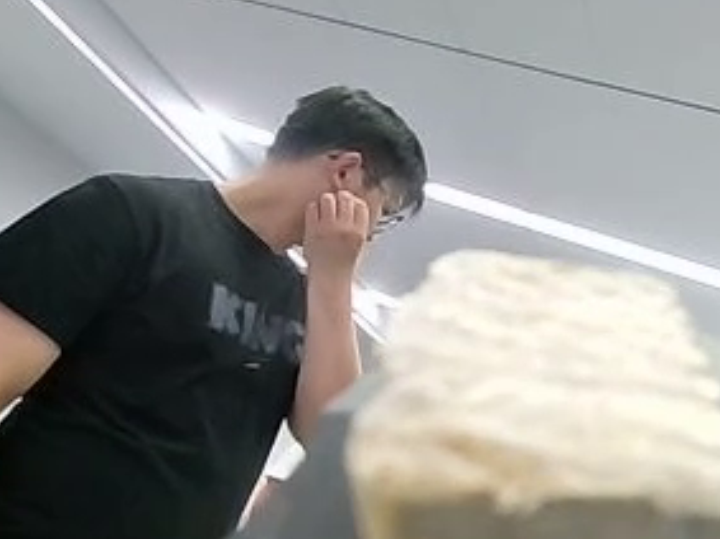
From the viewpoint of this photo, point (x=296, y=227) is 44.2 in away.
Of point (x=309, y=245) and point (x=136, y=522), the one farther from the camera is point (x=309, y=245).
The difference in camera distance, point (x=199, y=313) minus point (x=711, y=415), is 36.9 in.
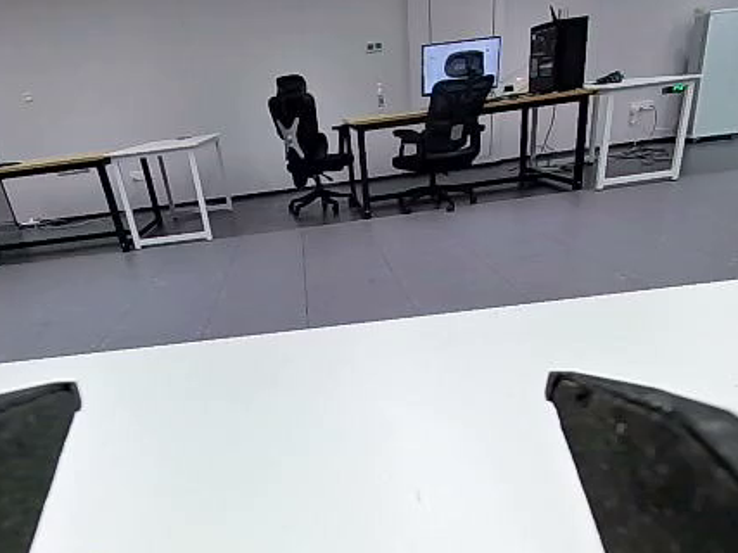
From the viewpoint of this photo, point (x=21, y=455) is 2.9 in away.
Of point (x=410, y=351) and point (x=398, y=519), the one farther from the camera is point (x=410, y=351).
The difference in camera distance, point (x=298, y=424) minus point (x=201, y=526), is 2.8 in.
